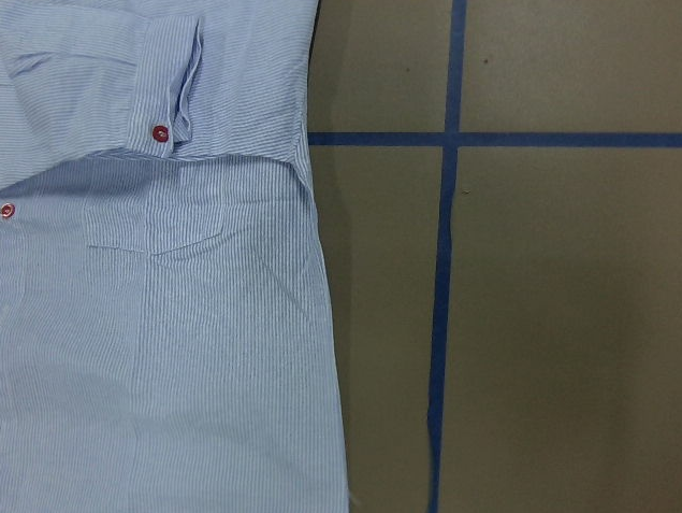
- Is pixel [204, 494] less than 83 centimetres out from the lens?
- Yes
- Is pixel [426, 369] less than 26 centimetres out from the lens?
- No
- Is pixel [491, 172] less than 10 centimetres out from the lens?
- No
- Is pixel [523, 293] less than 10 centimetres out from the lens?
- No
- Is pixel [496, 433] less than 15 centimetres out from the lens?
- No
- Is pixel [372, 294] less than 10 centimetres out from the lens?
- No
